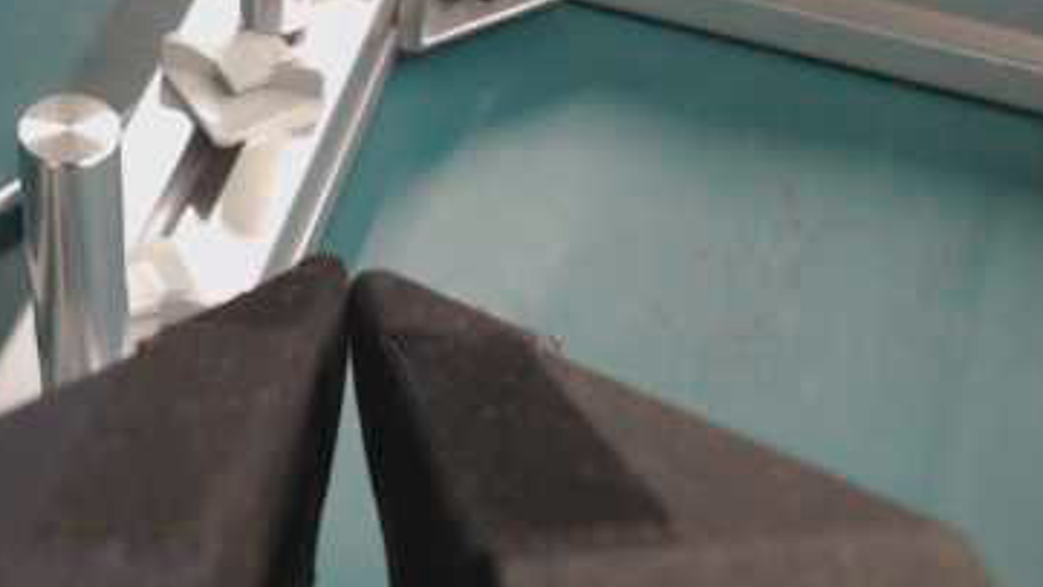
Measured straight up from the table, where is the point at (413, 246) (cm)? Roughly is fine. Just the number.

0

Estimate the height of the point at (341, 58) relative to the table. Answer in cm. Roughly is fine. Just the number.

3

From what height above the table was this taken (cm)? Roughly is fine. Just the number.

23

